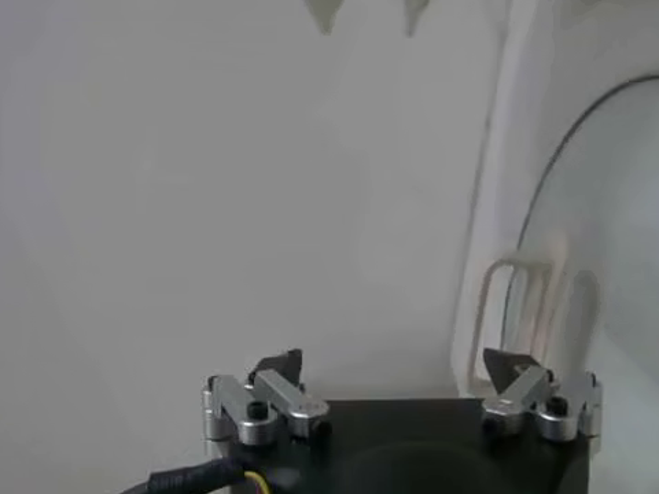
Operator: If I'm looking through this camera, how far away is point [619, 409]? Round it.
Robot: 8 in
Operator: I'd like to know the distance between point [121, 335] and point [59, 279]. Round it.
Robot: 5 in
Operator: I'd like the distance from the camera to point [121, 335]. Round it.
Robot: 28 in
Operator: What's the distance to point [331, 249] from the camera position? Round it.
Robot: 26 in
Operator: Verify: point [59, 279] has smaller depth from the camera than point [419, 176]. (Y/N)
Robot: N
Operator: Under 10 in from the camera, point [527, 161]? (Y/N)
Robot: N
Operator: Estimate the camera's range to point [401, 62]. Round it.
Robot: 23 in
